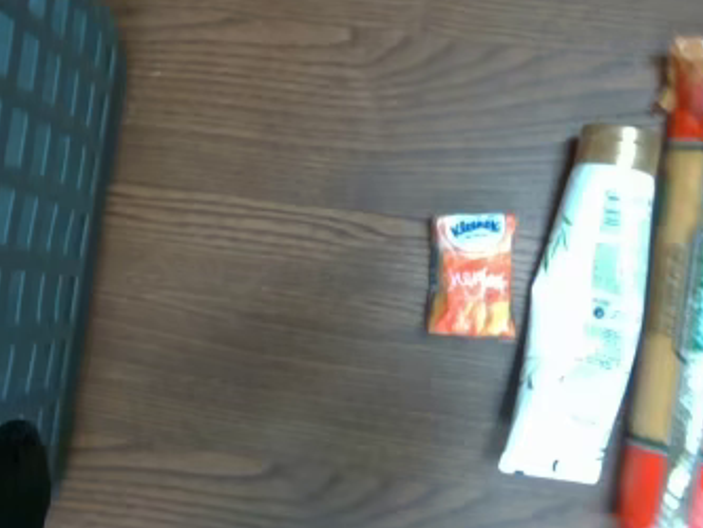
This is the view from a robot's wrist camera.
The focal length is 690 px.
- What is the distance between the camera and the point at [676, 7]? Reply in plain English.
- 42.9 centimetres.
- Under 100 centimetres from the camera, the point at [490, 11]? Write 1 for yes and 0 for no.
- 1
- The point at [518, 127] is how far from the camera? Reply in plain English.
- 43.5 centimetres or so.
